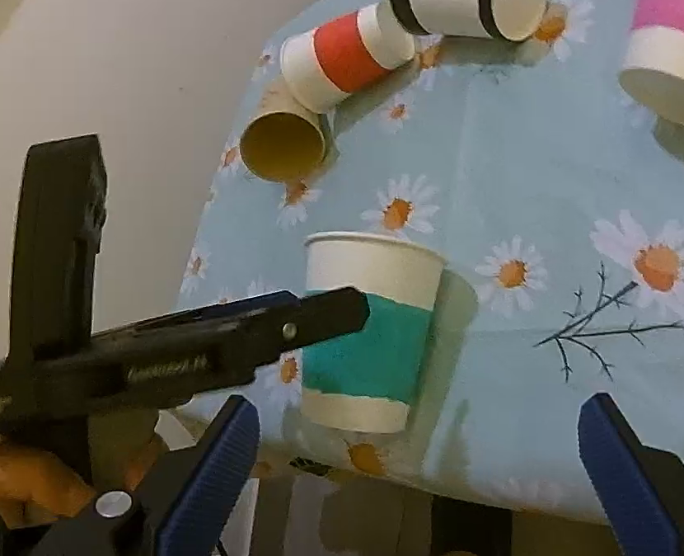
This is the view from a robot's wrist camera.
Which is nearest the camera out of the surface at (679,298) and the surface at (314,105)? The surface at (679,298).
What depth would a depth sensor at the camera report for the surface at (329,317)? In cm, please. Approx. 19.8 centimetres.
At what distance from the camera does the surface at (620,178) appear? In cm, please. Approx. 20.8 centimetres.
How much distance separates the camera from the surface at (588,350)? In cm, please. Approx. 19.5 centimetres.
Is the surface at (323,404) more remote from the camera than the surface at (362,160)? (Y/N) N.
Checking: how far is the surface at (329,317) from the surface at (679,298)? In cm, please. Approx. 14.2 centimetres.
